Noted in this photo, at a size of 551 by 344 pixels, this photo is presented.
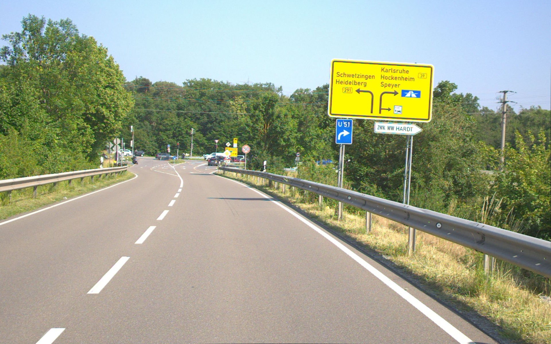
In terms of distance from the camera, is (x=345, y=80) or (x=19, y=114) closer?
(x=345, y=80)

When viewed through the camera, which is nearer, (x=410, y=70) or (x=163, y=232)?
(x=163, y=232)

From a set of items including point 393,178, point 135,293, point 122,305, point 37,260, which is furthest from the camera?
point 393,178

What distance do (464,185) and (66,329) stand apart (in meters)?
31.0

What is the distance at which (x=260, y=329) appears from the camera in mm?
8380

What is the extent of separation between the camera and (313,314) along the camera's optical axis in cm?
928

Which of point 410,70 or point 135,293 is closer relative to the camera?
point 135,293

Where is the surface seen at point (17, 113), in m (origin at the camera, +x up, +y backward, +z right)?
(2.47, -44.66, -11.61)

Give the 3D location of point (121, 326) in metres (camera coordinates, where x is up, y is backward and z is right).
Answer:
(-1.38, -8.65, -1.34)

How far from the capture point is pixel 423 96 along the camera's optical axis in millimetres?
30240

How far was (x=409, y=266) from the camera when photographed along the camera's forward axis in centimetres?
1321

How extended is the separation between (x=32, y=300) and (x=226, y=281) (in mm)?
2467

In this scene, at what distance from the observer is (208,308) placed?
31.5 feet

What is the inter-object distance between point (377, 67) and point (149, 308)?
843 inches

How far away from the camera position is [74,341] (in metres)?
7.94

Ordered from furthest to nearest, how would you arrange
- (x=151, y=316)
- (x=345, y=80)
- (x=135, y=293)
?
(x=345, y=80)
(x=135, y=293)
(x=151, y=316)

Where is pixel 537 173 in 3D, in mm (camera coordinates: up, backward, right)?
(-106, -22215, 5956)

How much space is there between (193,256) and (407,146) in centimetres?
2264

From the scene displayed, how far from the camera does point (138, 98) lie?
73.1m

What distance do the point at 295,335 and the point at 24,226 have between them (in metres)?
13.2

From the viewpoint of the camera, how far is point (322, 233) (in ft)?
60.7

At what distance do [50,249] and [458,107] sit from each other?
25.0 meters

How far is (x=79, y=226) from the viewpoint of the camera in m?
20.2
